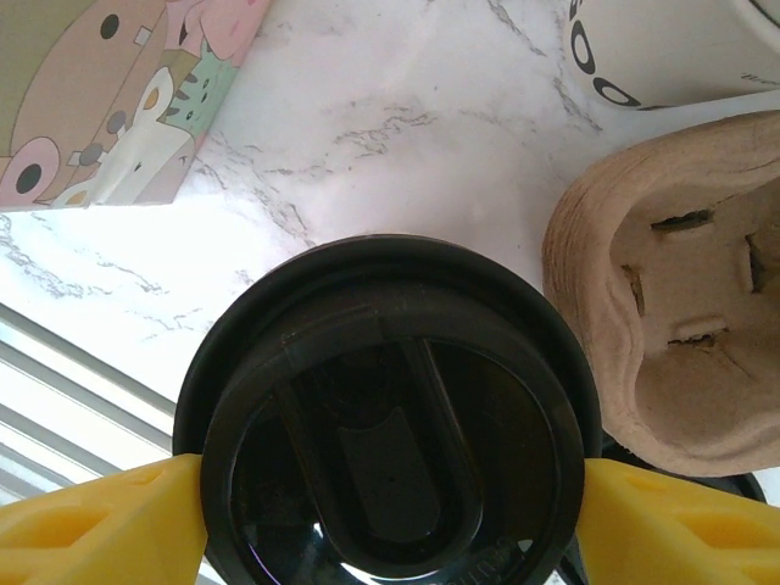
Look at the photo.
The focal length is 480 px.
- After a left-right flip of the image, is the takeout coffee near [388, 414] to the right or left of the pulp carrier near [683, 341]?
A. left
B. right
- B
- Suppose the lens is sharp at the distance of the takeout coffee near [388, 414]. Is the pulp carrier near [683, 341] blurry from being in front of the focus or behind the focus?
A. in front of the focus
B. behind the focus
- B
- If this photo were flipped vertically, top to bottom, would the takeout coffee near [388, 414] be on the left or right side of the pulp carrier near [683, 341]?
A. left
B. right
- A
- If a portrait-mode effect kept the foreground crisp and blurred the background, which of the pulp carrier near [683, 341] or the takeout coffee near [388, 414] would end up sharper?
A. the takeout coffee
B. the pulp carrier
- A
